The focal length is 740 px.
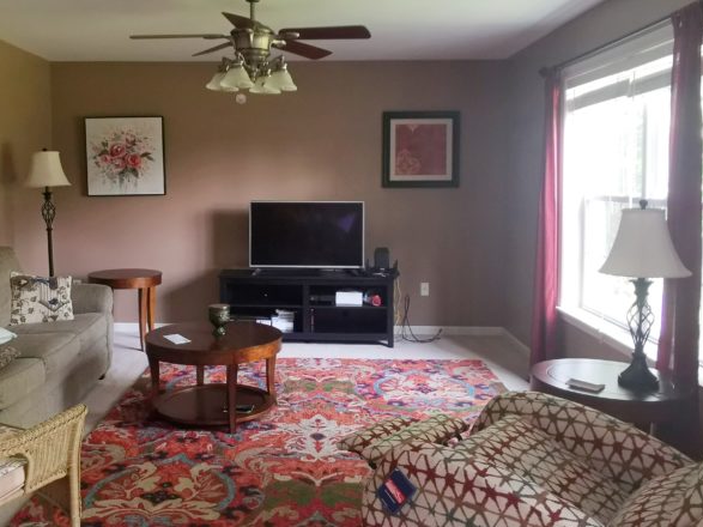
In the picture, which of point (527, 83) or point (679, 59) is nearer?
point (679, 59)

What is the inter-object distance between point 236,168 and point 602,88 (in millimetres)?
3115

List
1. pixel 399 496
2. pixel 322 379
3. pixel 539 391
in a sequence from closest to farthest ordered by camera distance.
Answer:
pixel 399 496 → pixel 539 391 → pixel 322 379

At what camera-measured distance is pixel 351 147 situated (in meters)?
6.41

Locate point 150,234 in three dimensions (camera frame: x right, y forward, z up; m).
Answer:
(-1.78, 6.39, 0.26)

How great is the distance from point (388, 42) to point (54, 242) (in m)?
3.35

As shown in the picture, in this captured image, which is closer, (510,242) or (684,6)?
(684,6)

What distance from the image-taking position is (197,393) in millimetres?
4392

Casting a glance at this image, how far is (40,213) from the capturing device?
603 cm

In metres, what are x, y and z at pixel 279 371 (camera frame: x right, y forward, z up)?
(-0.50, 5.13, -0.76)

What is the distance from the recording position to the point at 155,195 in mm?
6354

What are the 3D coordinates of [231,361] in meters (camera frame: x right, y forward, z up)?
(-0.63, 3.83, -0.51)

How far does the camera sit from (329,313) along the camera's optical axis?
6.26 meters

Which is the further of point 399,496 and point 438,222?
point 438,222

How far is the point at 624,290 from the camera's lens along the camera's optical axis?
4.39 metres

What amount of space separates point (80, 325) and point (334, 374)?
173 centimetres

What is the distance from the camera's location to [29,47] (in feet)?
18.2

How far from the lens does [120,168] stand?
6297mm

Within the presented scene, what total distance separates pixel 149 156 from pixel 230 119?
78 cm

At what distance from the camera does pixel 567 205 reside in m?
5.13

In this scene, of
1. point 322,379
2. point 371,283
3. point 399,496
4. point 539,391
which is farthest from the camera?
point 371,283

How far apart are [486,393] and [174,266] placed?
10.0ft

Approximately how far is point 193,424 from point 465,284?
3.33 metres
